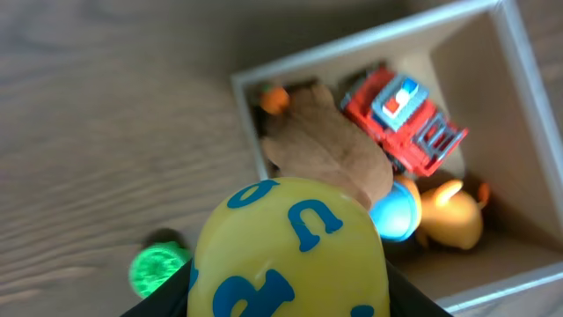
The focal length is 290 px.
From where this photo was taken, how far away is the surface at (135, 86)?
approximately 28.9 cm
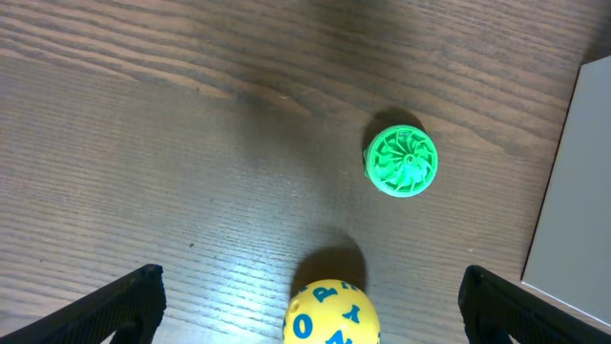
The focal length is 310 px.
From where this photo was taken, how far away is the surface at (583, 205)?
approximately 22.1 cm
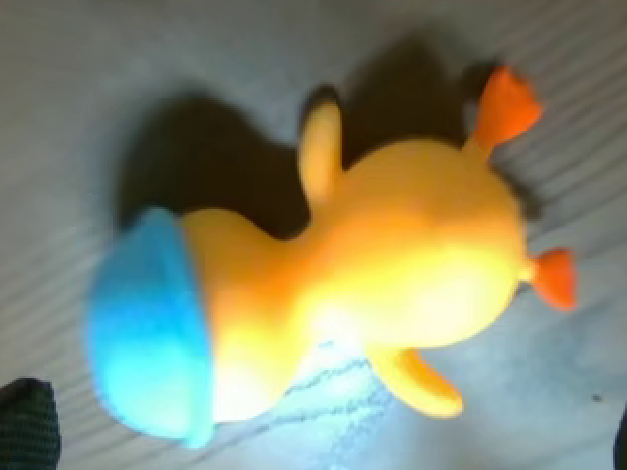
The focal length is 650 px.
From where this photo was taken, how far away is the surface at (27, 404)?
approximately 9.0 cm
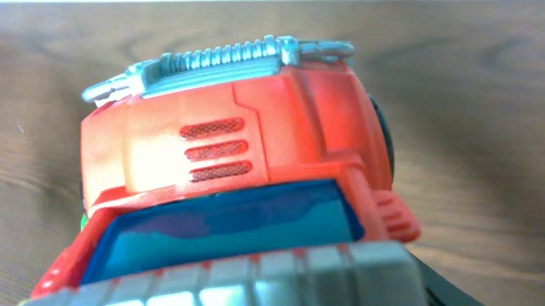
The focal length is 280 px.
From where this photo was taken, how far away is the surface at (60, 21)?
approximately 49.6 cm
